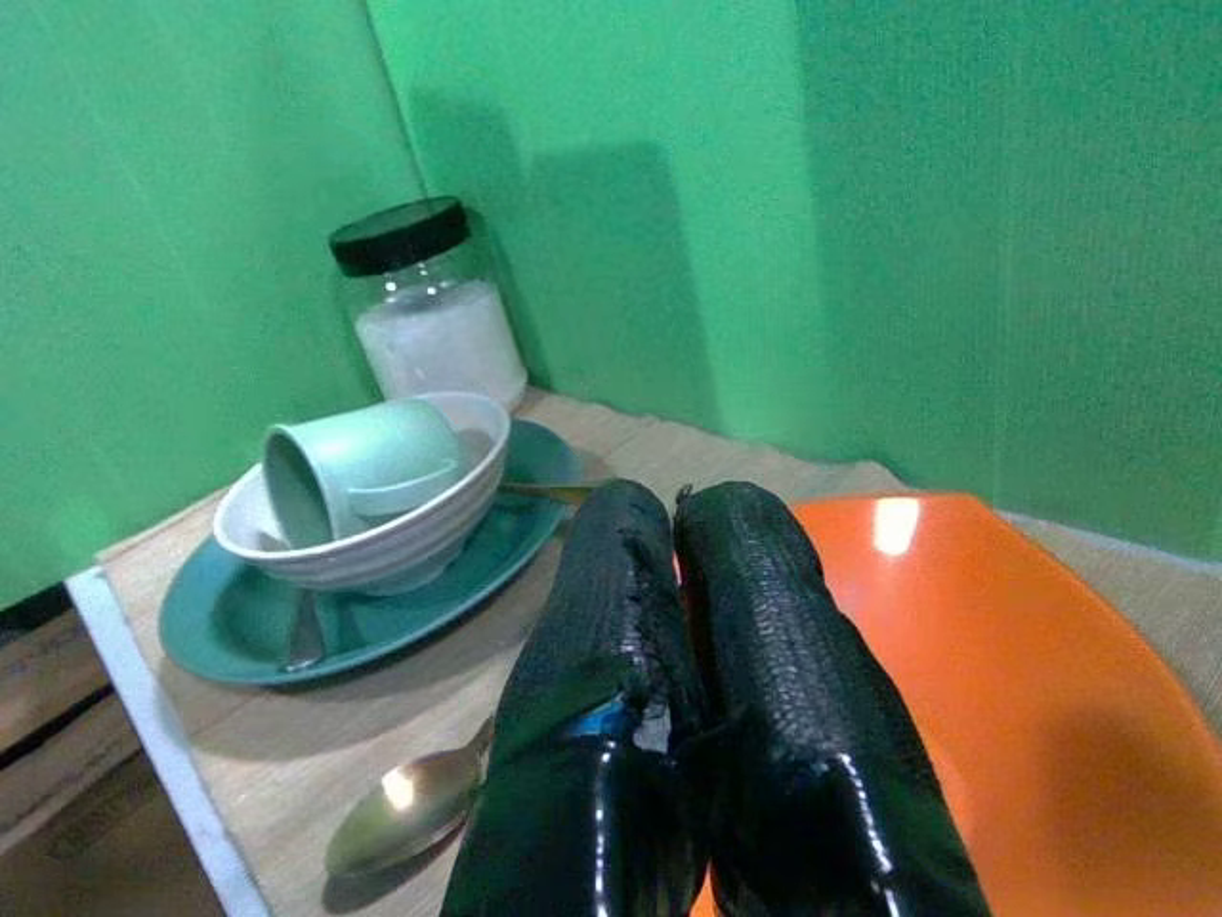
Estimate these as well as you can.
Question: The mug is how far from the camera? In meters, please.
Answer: 0.348

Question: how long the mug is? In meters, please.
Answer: 0.107

